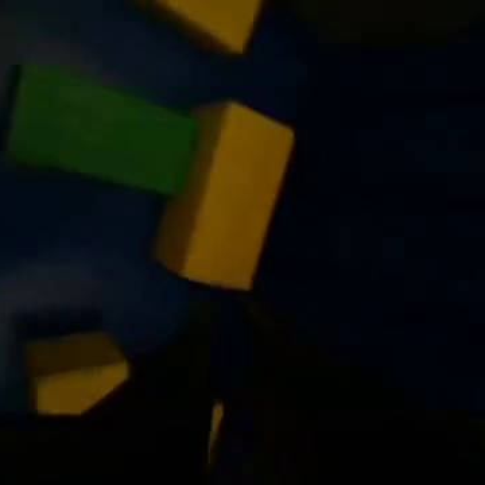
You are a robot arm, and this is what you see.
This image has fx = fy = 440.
### Range to the green block at column 90, row 132? Tell me briefly.
The green block at column 90, row 132 sits about 129 mm away.

### What's the spacing between the jaw tips and the yellow rectangular toy block at column 217, row 216? Tell me briefly.
45 mm away.

### What's the left-right and up-down distance between where the gripper is pointing and the green block at column 90, row 132? Tell me briefly.
Adjust 40 mm to the left and 43 mm up.

